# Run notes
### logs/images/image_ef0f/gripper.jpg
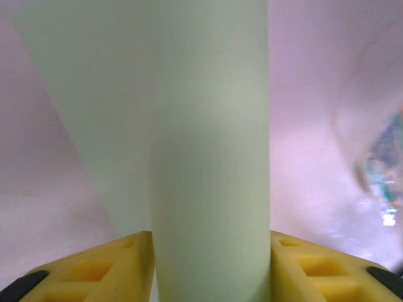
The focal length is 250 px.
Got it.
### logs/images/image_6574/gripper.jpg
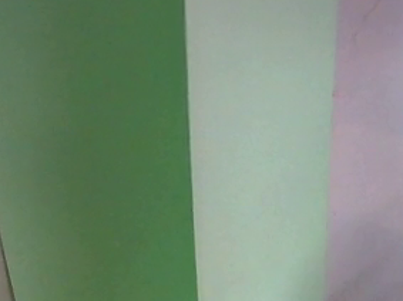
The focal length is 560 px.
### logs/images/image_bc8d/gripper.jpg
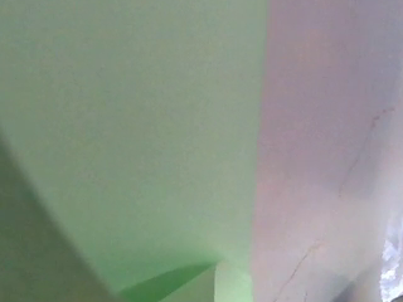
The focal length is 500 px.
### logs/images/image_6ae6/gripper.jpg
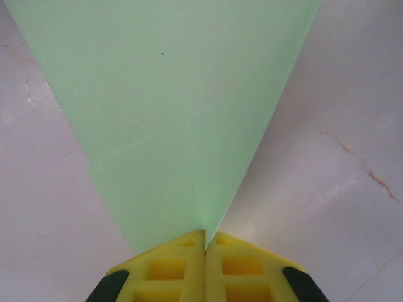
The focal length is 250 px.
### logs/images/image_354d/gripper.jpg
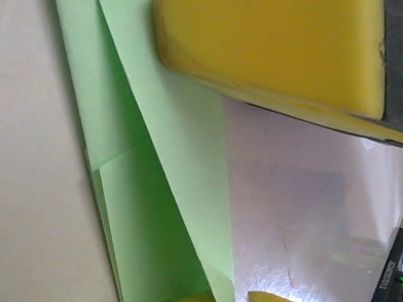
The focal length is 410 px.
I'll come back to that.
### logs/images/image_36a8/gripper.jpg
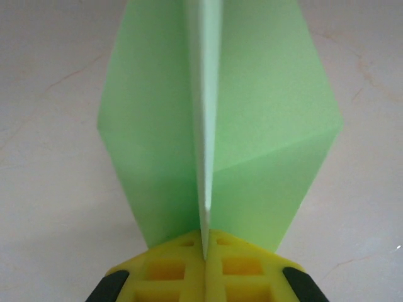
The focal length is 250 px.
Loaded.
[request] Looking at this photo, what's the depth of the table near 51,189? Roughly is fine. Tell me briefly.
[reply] Maybe 10 cm.
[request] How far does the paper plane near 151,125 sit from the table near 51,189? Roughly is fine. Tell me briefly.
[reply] About 5 cm.
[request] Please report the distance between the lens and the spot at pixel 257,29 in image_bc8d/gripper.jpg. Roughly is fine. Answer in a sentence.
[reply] The depth is 9 cm.
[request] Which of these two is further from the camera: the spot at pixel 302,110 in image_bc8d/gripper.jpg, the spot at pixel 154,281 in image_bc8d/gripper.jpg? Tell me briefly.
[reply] Probably the spot at pixel 302,110 in image_bc8d/gripper.jpg.
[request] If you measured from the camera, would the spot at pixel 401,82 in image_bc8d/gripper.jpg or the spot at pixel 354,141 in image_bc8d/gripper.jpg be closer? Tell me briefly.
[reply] Looks like the spot at pixel 354,141 in image_bc8d/gripper.jpg.
